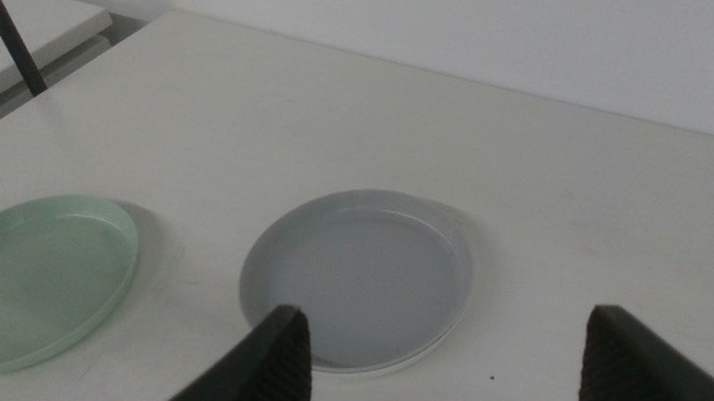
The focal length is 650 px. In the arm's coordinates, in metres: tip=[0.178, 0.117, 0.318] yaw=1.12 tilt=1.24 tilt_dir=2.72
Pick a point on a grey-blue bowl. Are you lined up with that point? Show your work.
Grey-blue bowl: at (358, 278)
Where the gripper would land if lowered straight down: below the picture
Offset right in the picture ≈ -0.079 m
Offset up in the picture ≈ 0.284 m
Picture right, in the arm's axes = (cos(yaw), sin(yaw)) = (cos(1.12), sin(1.12)) = (0.436, 0.900)
Picture up, in the arm's axes = (-sin(yaw), cos(yaw)) = (-0.900, 0.436)
Move = offset right × picture right + offset up × picture up = -0.079 × (0.436, 0.900) + 0.284 × (-0.900, 0.436) = (-0.290, 0.053) m
Goal = tip + move = (0.178, 0.117) + (-0.290, 0.053) = (-0.112, 0.170) m
Distance to move = √((-0.290)² + 0.053²) = 0.295 m
Lined up (within 0.02 m)? 0.295 ≥ 0.02, so no
